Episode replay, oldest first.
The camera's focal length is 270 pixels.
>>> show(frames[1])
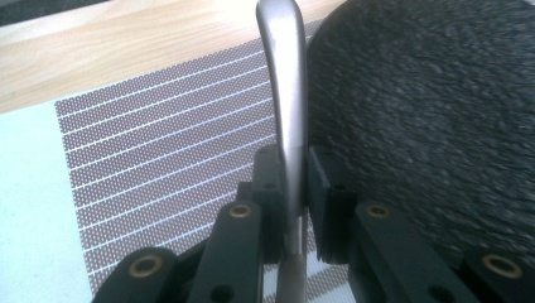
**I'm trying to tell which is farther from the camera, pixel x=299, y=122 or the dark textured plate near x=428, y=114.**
the dark textured plate near x=428, y=114

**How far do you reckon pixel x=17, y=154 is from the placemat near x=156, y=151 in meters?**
roughly 0.087 m

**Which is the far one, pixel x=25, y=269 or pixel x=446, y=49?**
pixel x=446, y=49

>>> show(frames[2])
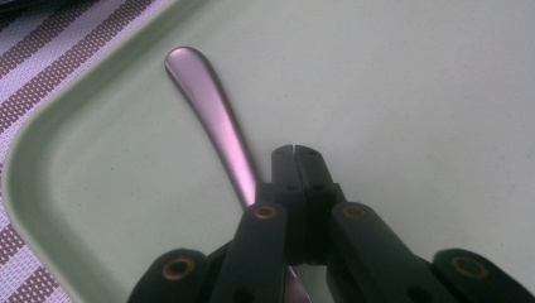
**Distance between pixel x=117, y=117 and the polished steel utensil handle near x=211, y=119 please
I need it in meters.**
roughly 0.042 m

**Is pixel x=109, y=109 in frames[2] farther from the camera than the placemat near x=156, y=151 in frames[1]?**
nope

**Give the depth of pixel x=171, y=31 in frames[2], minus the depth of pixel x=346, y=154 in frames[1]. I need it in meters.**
-0.031 m

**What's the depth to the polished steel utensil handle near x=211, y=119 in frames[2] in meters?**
roughly 0.119 m

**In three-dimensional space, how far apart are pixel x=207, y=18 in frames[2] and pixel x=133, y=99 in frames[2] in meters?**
roughly 0.052 m

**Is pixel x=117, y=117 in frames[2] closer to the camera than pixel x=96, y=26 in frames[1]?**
yep

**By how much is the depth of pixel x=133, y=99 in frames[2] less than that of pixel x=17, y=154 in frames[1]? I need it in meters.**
0.048 m

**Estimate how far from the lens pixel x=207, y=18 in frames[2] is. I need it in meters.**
roughly 0.132 m

